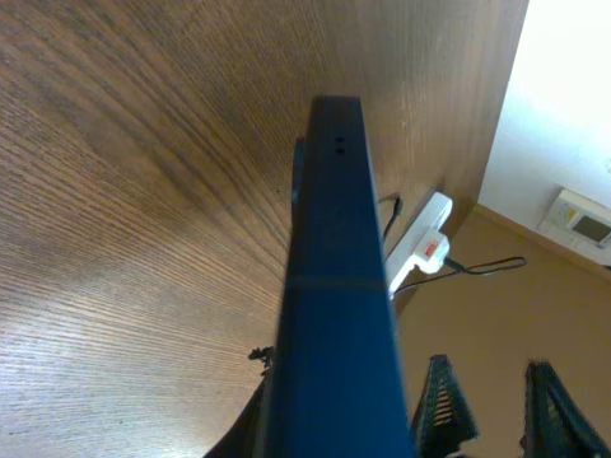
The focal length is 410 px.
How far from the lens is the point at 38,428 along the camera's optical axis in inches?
8.13

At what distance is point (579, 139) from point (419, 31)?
432 mm

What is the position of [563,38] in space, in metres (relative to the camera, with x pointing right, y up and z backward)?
(0.305, 0.225, -0.469)

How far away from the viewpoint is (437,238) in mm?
541

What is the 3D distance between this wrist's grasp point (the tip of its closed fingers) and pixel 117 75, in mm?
122

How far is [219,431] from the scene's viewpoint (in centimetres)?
40.3

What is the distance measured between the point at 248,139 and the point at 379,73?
0.124 metres

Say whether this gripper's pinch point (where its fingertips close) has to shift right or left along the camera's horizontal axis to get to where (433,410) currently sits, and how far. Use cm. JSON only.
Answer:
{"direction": "right", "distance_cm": 10.0}

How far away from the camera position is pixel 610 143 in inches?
21.79

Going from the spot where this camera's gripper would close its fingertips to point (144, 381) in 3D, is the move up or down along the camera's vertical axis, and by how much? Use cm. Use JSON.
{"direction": "down", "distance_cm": 5.9}

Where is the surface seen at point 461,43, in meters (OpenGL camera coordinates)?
(0.144, 0.171, -0.373)

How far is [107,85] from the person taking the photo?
145mm

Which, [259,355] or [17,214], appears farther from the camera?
[259,355]

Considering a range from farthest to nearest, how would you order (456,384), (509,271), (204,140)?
1. (509,271)
2. (456,384)
3. (204,140)

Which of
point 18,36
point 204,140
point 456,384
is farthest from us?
point 456,384

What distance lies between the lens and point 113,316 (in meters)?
0.206

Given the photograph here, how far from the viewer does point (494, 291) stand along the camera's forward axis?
0.893 metres

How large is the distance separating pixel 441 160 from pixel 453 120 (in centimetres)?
6.6

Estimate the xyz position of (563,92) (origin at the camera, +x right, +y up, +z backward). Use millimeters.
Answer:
(346, 184, -535)

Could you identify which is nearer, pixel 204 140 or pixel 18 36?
pixel 18 36

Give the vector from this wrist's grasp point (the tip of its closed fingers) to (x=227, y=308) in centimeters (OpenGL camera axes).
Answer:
(-5.8, -2.1, -19.5)

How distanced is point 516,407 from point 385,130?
711 millimetres

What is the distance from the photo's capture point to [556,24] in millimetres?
459

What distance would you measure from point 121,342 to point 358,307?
0.197 meters

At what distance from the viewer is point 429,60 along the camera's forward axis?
33.7 cm

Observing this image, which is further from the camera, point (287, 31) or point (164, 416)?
point (164, 416)

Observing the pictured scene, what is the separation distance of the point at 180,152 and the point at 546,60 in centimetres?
52.0
